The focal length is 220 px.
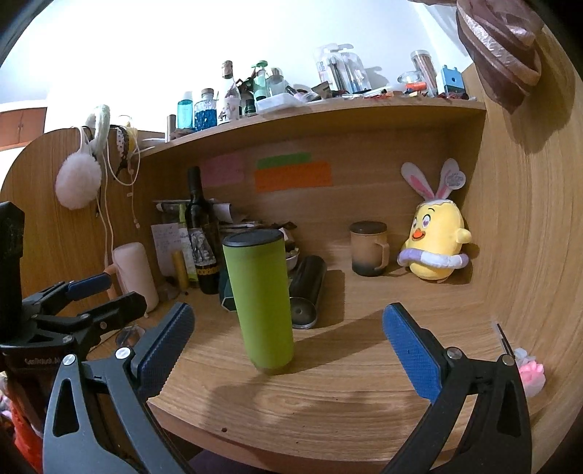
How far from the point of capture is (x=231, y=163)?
613mm

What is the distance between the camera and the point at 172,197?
61.7cm

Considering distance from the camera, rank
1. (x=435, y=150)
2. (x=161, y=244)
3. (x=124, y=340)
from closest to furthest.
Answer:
(x=124, y=340)
(x=435, y=150)
(x=161, y=244)

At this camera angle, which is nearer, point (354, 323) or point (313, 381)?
point (313, 381)

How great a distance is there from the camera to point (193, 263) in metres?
0.529

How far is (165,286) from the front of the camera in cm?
55.7

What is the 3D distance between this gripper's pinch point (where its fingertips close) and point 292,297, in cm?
20.9

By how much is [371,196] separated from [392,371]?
42.3cm

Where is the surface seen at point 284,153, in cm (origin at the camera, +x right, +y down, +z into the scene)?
(-1.2, -22.9, 56.6)

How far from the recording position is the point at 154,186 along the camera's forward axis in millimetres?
545

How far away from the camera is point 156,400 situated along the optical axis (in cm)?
19.4

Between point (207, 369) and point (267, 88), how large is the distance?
22.14 inches

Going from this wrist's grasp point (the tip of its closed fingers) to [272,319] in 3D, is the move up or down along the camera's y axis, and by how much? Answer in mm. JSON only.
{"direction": "down", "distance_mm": 47}

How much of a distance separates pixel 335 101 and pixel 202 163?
18.81 inches

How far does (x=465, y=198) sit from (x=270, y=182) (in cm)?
49.9

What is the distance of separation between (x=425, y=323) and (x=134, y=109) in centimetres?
116.5

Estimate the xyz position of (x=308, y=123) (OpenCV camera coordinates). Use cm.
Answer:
(3.8, -22.6, 39.4)

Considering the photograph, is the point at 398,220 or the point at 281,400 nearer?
the point at 281,400

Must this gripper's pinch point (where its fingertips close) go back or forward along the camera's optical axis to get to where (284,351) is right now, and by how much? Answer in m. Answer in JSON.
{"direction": "forward", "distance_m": 0.116}

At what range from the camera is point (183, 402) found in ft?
0.650

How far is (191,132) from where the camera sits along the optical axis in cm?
42.7

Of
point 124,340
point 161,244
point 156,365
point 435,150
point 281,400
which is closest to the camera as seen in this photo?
point 156,365

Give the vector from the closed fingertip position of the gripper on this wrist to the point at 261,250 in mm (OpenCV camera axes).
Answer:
(-26, -27, 70)

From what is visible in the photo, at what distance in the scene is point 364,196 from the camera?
1.779 feet

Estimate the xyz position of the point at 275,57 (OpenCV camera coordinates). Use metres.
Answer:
(-0.038, -0.526, 0.490)

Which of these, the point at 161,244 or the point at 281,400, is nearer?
the point at 281,400

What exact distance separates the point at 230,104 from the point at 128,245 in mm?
373
